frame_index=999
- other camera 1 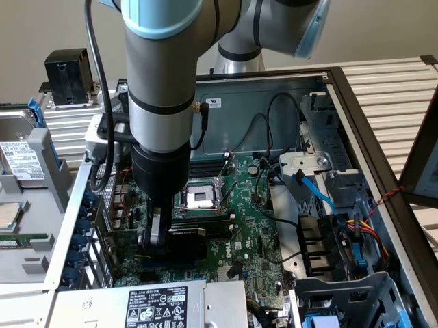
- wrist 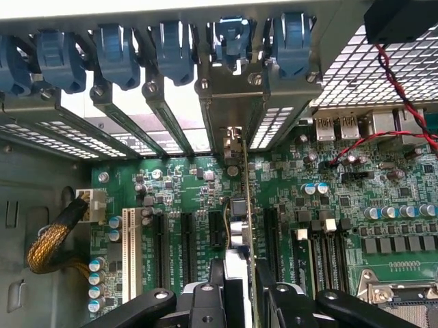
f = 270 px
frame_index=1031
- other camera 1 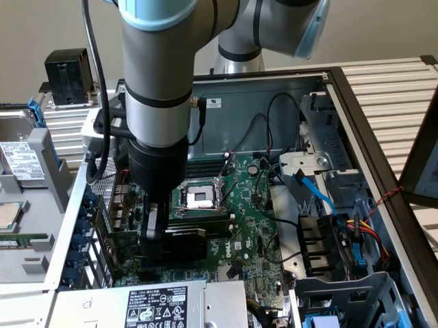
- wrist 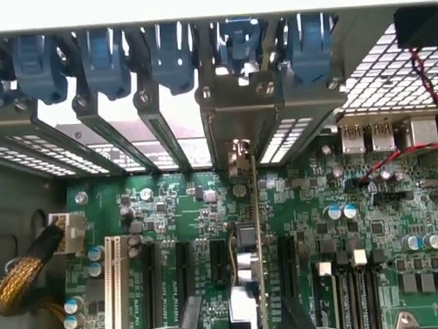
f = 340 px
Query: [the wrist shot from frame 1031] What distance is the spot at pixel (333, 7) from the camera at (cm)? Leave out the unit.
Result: 7.1
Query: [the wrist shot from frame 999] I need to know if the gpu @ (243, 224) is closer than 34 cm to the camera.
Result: Yes
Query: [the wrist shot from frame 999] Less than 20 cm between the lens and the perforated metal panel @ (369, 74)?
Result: Yes
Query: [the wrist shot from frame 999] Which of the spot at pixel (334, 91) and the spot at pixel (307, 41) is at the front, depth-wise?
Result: spot at pixel (307, 41)
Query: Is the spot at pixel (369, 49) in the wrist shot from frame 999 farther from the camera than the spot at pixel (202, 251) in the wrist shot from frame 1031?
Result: No
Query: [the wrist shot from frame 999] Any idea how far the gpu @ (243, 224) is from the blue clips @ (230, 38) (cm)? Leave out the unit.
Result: 9.5
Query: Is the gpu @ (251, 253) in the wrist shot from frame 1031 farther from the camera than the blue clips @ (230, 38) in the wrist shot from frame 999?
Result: Yes
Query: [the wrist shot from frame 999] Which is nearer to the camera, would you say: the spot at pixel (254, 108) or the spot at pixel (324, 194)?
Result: spot at pixel (254, 108)
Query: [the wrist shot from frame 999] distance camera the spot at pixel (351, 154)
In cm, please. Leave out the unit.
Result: 20.5
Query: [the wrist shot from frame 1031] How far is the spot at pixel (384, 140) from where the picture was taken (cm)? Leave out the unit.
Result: 20.2
